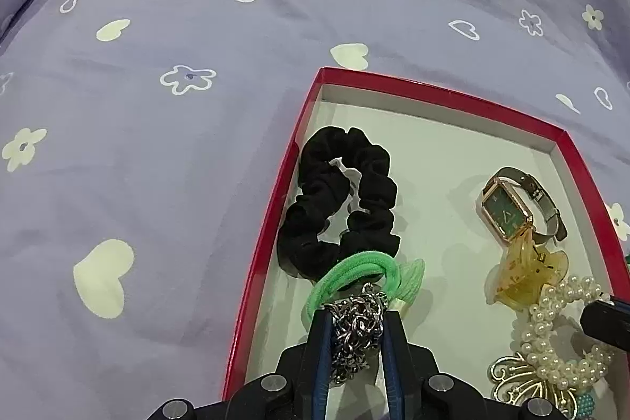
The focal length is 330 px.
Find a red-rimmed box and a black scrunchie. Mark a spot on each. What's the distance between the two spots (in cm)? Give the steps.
Red-rimmed box: pixel (437, 131), depth ≈ 23.5 cm
Black scrunchie: pixel (324, 186), depth ≈ 16.5 cm
Difference across the image ≈ 9.5 cm
Depth difference = 23.5 - 16.5 = 7.0 cm
Straight-line distance = sqrt(difference across the image^2 + depth difference^2) = sqrt(9.5^2 + 7.0^2) = 11.8 cm
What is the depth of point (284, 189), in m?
0.156
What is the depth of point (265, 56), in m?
0.234
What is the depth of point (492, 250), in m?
0.183
